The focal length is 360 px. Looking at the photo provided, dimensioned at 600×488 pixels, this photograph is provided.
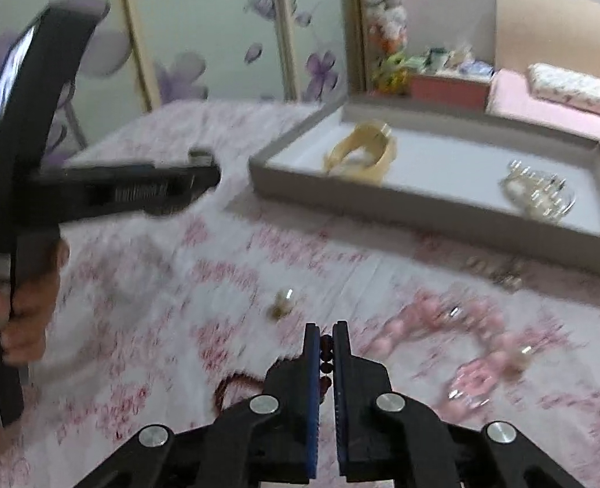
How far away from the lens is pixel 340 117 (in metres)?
0.424

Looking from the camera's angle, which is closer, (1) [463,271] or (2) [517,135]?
(1) [463,271]

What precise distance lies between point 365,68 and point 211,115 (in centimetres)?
190.4

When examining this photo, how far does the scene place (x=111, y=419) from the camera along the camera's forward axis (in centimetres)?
16.2

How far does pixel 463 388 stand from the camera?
5.70 inches

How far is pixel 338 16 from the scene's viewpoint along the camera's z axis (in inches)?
69.36

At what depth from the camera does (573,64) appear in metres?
1.357

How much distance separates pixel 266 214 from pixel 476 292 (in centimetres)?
17.3

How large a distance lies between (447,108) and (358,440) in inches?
15.52

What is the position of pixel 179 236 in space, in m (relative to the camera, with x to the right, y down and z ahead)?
(-0.100, -0.006, 0.287)

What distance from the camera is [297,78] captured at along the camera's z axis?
1.603 metres

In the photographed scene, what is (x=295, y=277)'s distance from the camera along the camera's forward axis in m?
0.231

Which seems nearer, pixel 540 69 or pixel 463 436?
pixel 463 436

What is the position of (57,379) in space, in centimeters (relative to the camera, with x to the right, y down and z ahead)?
(-16.2, 8.8, 18.3)

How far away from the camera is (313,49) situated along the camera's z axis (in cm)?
164.9

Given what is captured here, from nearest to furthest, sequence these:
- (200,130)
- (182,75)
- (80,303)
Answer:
(80,303), (200,130), (182,75)

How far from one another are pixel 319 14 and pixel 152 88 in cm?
112.2

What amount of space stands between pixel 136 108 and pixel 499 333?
42.30 inches

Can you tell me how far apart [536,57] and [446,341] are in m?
2.098

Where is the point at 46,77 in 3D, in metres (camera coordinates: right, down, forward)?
(-0.104, -0.066, 0.106)

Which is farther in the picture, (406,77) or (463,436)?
(406,77)

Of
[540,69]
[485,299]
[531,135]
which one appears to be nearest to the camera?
[485,299]

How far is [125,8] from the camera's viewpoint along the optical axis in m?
0.768
